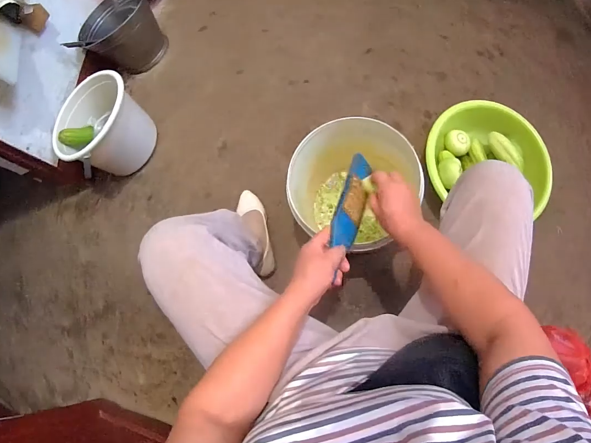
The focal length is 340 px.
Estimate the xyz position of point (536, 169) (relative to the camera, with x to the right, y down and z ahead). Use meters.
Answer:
(0.577, -0.129, 0.655)

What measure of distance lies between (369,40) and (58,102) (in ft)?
3.499

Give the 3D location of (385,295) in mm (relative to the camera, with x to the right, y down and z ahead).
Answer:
(224, 185, 813)

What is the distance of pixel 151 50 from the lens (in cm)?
108.4

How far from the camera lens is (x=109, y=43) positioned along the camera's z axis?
99.6 cm

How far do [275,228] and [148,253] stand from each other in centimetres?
44.3

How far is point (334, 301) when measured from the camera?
0.821 meters

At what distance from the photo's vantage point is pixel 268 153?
941mm

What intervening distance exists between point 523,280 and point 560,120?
0.733 metres

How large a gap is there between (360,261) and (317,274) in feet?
1.333

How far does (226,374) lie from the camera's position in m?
0.356

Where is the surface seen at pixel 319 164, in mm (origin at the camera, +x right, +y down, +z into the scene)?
(51, -119, 705)

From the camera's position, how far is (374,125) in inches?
25.42

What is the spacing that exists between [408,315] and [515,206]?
234mm

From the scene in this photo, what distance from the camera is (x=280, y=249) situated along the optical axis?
842mm

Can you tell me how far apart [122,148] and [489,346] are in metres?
0.925

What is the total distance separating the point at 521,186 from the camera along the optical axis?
41.4 centimetres

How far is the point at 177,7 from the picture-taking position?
50.77 inches
